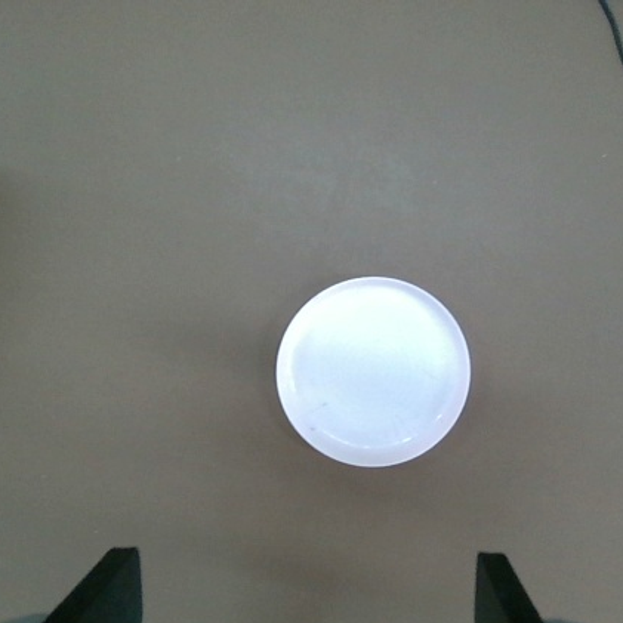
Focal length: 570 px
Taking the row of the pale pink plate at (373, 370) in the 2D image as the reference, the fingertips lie below it.
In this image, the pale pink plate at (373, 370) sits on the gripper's right.
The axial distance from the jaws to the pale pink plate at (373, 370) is 0.402 meters.
